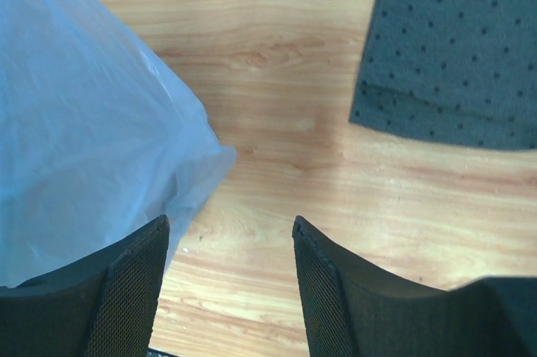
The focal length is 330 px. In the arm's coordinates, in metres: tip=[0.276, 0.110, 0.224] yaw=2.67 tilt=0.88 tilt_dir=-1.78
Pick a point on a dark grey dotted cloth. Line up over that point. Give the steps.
Dark grey dotted cloth: at (463, 76)
Where the gripper would land: (295, 193)
Error right in the image ≈ 0.147 m
Error up in the image ≈ 0.106 m
Image right, in the arm's axes = (cos(yaw), sin(yaw)) = (cos(2.67), sin(2.67)) = (-0.891, 0.454)
Image up, in the arm's axes = (-sin(yaw), cos(yaw)) = (-0.454, -0.891)
Move = error right * image right + error up * image up = 0.147 * (-0.891, 0.454) + 0.106 * (-0.454, -0.891) = (-0.179, -0.028) m
New position = tip + move = (0.276, 0.110) + (-0.179, -0.028) = (0.097, 0.082) m
Length of the move = sqrt((-0.179)^2 + (-0.028)^2) = 0.181 m
Lined up before moving (within 0.02 m)? 0.181 >= 0.02, so no
